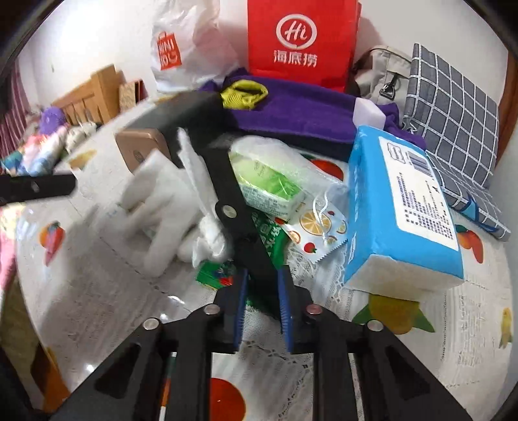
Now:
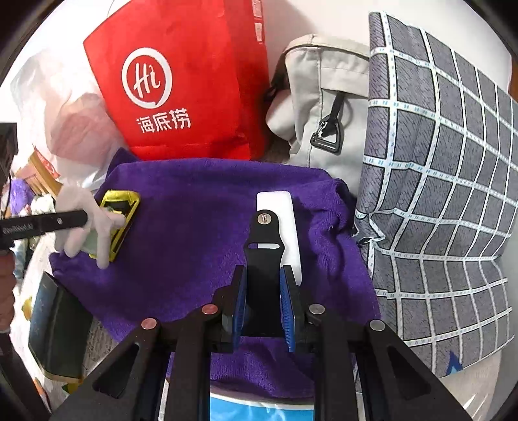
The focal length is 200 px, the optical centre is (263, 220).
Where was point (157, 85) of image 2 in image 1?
[304, 37]
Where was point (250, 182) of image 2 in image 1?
[344, 103]
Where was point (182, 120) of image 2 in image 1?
[311, 61]
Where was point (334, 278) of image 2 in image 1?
[399, 133]
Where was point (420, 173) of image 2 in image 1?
[430, 107]
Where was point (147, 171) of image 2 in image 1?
[271, 82]
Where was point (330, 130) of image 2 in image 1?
[388, 90]
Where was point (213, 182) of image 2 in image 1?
[321, 98]
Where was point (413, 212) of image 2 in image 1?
[428, 126]
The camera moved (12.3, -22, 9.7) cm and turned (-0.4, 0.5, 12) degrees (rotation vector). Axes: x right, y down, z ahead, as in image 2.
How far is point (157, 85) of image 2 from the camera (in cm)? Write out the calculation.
In image 1: (304, 37)
Lens distortion: too large to triangulate
Depth ≈ 16.7 cm
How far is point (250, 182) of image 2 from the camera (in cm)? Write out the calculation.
In image 1: (344, 103)
Lens distortion: too large to triangulate
Depth ≈ 22.7 cm
